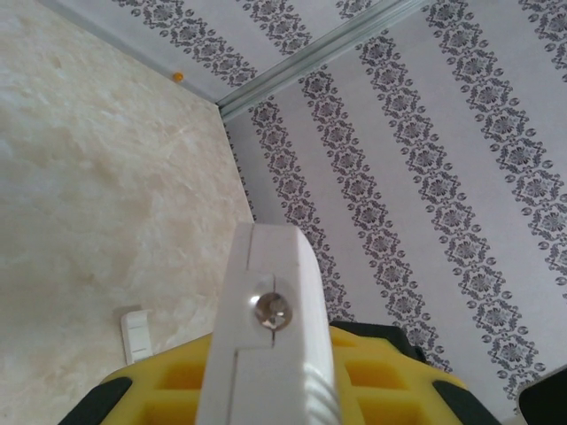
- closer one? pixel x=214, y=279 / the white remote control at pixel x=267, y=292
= white remote control at pixel x=267, y=292
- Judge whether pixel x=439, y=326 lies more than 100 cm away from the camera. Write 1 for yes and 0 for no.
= 0
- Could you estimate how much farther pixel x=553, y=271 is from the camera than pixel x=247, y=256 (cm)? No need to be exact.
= 48
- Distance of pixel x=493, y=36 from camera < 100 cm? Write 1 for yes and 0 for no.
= 1
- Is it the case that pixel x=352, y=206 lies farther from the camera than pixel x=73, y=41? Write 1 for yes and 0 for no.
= 1
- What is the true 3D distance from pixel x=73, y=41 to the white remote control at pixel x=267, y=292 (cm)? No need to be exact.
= 51
